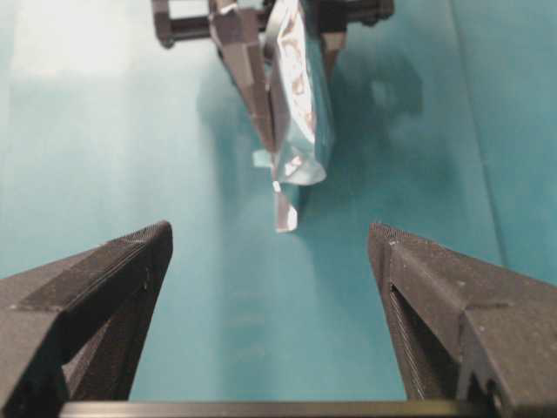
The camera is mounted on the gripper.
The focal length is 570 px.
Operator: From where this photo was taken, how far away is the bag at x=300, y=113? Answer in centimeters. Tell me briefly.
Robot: In this image, the depth of the bag at x=300, y=113 is roughly 25.8 cm.
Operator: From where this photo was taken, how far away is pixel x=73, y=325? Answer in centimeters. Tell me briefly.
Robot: In this image, the depth of pixel x=73, y=325 is roughly 9.7 cm.
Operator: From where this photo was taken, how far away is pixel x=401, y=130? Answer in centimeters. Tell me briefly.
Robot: In this image, the depth of pixel x=401, y=130 is roughly 39.2 cm.
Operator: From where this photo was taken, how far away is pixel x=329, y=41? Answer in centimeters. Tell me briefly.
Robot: In this image, the depth of pixel x=329, y=41 is roughly 32.8 cm.
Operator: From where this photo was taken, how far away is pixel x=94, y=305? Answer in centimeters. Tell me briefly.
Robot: In this image, the depth of pixel x=94, y=305 is roughly 10.5 cm.
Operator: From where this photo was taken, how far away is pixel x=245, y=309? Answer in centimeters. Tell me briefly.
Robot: In this image, the depth of pixel x=245, y=309 is roughly 35.8 cm.
